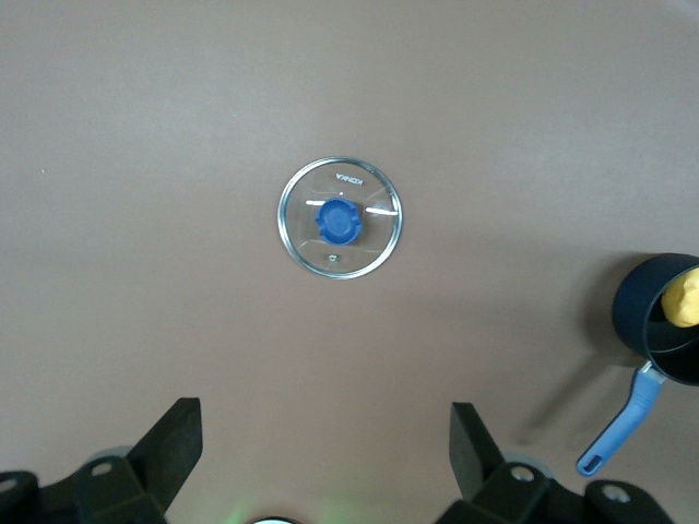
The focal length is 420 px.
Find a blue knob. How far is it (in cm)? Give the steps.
Pixel: (339, 221)
Opposite edges: (332, 198), (344, 245)
Size in the image = √((344 - 332)² + (245 - 198)²) = 49 px
Physical size ≈ 6.2 cm
Distance = focal length · physical size / size in the image = 420 · 6.2 / 49 = 53.1 cm
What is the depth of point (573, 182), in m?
0.586
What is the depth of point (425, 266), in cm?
61.4
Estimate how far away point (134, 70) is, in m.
0.567
